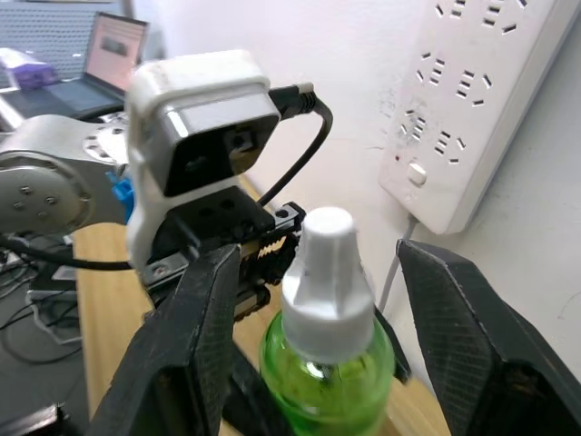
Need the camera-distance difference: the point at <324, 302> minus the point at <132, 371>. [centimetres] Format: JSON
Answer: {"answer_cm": 3.9}
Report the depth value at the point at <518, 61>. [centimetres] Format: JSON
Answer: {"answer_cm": 18.9}
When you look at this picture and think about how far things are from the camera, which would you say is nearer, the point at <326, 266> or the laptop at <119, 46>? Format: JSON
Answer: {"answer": "point at <326, 266>"}
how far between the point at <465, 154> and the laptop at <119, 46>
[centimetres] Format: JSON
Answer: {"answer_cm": 90.4}
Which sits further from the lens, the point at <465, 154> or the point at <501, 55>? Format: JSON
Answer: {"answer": "point at <465, 154>"}
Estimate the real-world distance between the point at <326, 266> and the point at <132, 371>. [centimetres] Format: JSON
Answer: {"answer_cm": 5.1}
